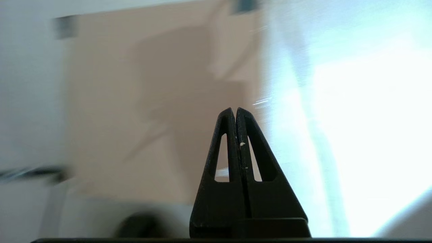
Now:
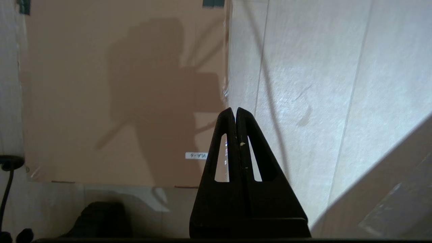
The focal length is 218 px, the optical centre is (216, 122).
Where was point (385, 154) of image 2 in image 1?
out of view
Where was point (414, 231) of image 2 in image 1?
out of view
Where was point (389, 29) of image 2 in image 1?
out of view
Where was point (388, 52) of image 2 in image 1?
out of view
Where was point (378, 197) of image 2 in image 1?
out of view
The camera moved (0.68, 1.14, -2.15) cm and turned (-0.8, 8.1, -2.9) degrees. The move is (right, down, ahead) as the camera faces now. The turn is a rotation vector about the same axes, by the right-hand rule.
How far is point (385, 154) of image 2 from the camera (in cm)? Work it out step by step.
Match in image 1: out of view, so can't triangulate
Depth ≈ 47.5 cm
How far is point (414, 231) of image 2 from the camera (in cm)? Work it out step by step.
Match in image 1: out of view, so can't triangulate
Depth ≈ 50.3 cm
